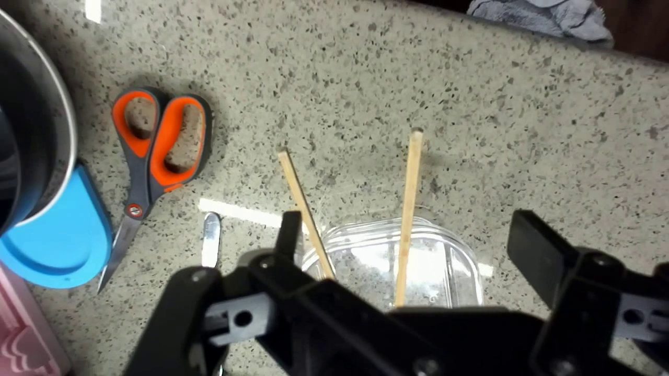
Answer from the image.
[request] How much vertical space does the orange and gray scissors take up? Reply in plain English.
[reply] Its top is 0.017 m up.
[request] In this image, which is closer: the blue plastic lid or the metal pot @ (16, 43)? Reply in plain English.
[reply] The nearer one is the metal pot.
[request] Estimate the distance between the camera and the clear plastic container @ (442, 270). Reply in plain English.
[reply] About 0.320 m from the camera.
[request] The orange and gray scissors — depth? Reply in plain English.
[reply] Its depth is about 0.298 m.
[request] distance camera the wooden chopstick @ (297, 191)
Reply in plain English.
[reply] 0.300 m from the camera.
